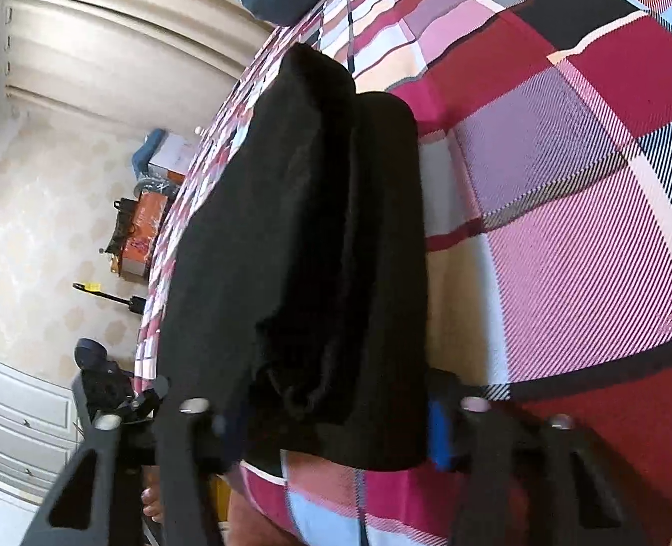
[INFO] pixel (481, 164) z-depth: 11cm
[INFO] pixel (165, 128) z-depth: 175cm
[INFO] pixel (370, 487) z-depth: 11cm
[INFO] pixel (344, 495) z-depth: 12cm
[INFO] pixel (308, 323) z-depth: 11cm
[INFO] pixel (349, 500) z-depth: 12cm
